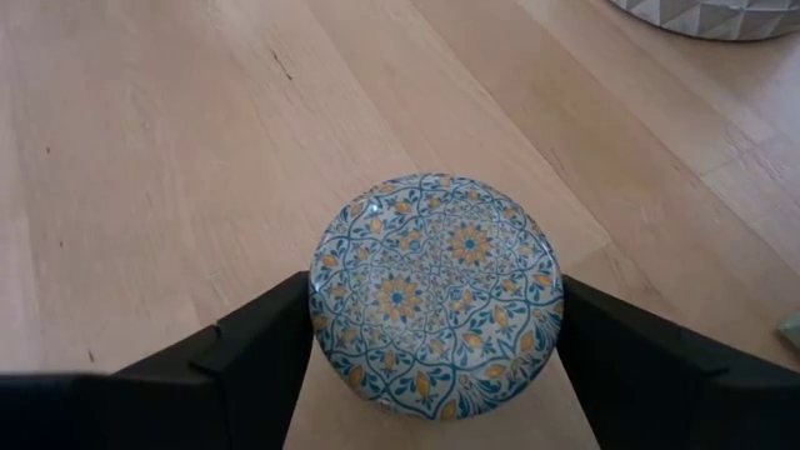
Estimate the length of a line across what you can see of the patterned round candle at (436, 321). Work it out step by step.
Actual span ≈ 6.1 cm
Opposite edges: (436, 174), (436, 418)
Span in the image = 418 - 174 = 244 px
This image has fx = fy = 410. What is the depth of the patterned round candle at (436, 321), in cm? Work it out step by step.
Depth = focal length · actual span / span in the image = 410 · 6.1 / 244 = 10.2 cm
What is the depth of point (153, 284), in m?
0.140
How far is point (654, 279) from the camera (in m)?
0.140
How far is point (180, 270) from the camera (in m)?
0.142
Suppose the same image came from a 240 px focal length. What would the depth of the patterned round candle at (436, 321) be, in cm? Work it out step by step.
Depth = focal length · actual span / span in the image = 240 · 6.1 / 244 = 6.0 cm
